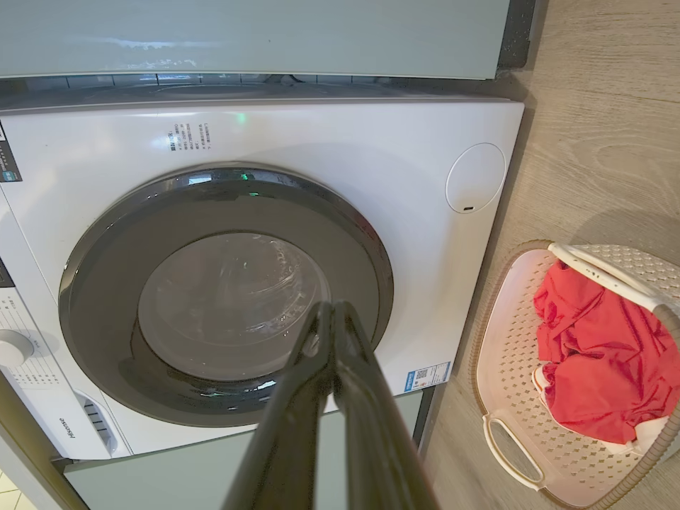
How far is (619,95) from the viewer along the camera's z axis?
42.4 cm

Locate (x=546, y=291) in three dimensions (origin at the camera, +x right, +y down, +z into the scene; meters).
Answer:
(0.264, 0.047, 0.452)

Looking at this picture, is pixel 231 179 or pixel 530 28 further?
pixel 530 28

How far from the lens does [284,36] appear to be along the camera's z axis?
1.314 ft

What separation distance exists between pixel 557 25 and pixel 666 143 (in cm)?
23.7

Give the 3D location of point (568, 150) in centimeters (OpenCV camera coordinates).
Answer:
(32.4, -14.9, 49.9)

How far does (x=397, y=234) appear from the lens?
55.8cm

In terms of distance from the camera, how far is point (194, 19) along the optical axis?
0.368m

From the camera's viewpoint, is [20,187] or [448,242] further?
[448,242]

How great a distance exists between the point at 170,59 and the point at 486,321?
1.688ft

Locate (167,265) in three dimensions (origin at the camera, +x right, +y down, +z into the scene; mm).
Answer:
(-242, 14, 479)

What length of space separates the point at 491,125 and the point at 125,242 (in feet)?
1.734

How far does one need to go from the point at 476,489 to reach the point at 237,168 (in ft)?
2.866

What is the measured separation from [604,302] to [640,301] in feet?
0.427

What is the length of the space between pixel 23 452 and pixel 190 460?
0.919ft

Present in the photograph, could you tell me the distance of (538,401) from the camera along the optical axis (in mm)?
504

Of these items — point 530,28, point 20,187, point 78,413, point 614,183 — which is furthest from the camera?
point 78,413

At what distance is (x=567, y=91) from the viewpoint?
491 millimetres

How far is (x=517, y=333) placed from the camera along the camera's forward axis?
506mm

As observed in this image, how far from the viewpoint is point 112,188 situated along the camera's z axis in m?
0.405

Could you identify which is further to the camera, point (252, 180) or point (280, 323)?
point (280, 323)

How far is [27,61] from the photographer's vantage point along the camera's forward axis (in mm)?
339

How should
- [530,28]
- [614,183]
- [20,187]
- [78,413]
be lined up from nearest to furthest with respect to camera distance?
[20,187] < [614,183] < [530,28] < [78,413]
